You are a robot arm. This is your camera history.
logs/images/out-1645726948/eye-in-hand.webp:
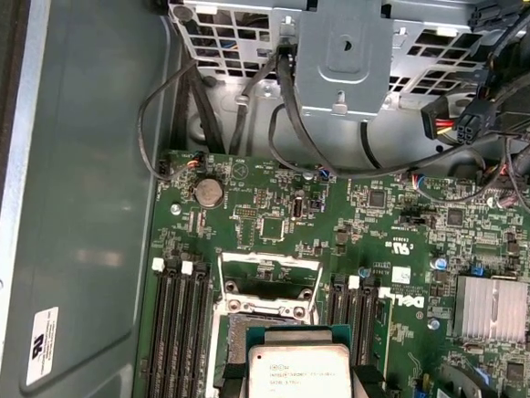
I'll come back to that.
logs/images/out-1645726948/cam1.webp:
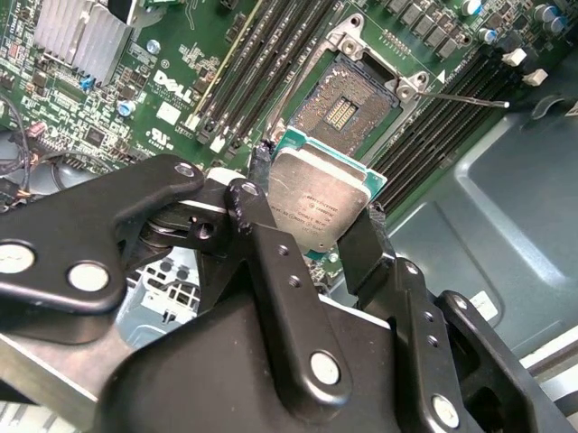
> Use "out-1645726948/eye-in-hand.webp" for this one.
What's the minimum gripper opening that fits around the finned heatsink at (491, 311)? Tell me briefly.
Roughly 4.6 centimetres.
